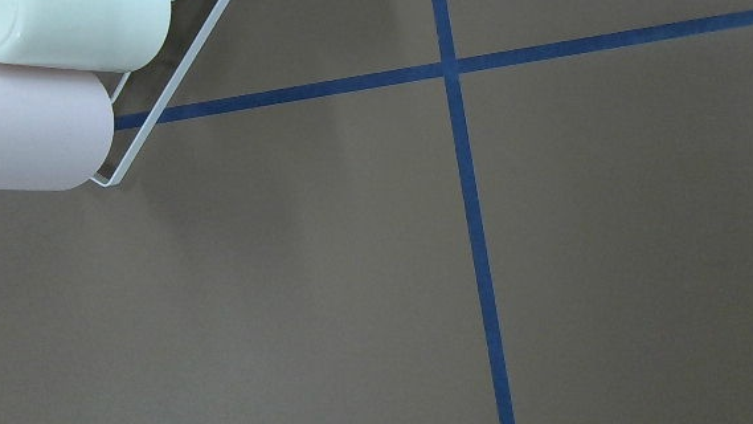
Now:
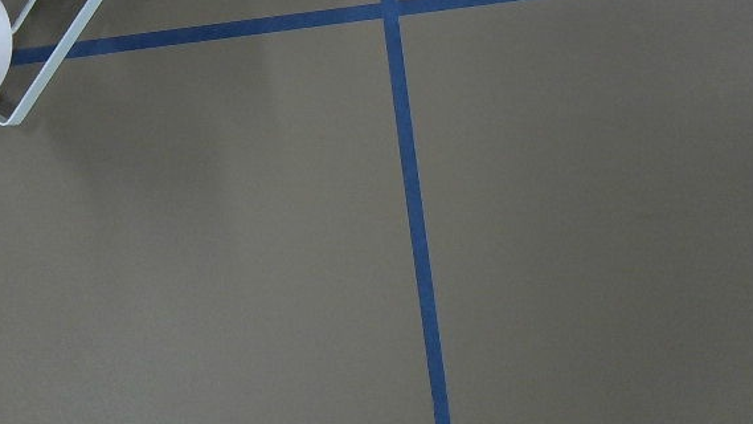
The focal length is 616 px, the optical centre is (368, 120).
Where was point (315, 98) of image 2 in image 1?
[382, 154]
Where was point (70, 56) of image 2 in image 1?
[161, 121]
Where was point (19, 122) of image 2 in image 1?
[118, 182]
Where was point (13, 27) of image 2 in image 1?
[112, 99]
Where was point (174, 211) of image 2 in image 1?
[255, 261]
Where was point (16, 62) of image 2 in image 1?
[116, 130]
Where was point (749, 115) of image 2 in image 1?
out of view
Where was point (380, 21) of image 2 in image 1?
[441, 79]
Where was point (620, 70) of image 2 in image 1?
[682, 119]
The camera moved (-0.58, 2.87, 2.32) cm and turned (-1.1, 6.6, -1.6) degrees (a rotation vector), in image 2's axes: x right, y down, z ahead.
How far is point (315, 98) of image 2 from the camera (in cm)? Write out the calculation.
In image 1: (382, 154)
Lens distortion: small
Without the rotation = (382, 154) rotated by (1.1, -6.6, 1.6) degrees = (310, 142)
Shift in y = 142 - 98 = 44 px
Pixels from centre = 142 - 120 = 22 px
Depth = (focal length · move down - pixels from centre · move ahead) / shift = (616 · 2.87 - 22 · 2.32) / 44 = (1767.92 - 51.04) / 44 = 1716.88 / 44 = 39.0 cm
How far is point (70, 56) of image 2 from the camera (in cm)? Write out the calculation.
In image 1: (161, 121)
Lens distortion: small
Without the rotation = (161, 121) rotated by (1.1, -6.6, 1.6) degrees = (79, 102)
Shift in y = 102 - 56 = 46 px
Pixels from centre = 102 - 120 = -18 px
Depth = (focal length · move down - pixels from centre · move ahead) / shift = (616 · 2.87 - (-18) · 2.32) / 46 = (1767.92 - (-41.76)) / 46 = 1809.68 / 46 = 39.3 cm
